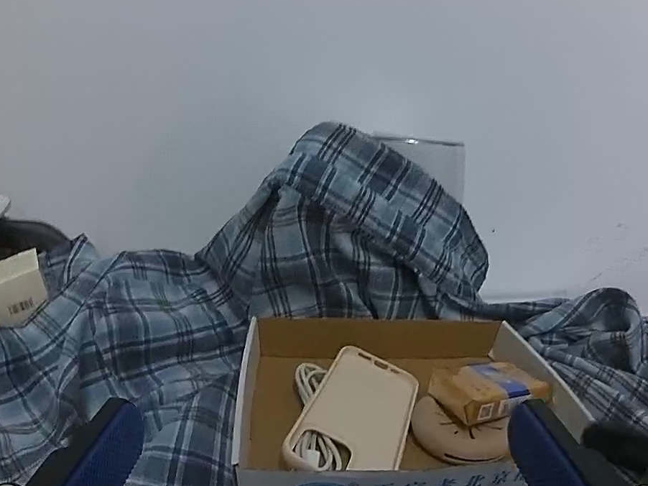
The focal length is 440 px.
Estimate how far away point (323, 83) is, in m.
0.485
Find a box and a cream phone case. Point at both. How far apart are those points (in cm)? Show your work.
Box: at (13, 285), depth ≈ 32.6 cm
Cream phone case: at (364, 399), depth ≈ 32.4 cm
Gap across the image ≈ 32.2 cm
Depth gap = 32.6 − 32.4 = 0.2 cm
Distance = √(gap across the image² + depth gap²) = √(32.2² + 0.2²) = 32.2 cm
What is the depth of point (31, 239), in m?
0.428
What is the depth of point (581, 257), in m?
0.606
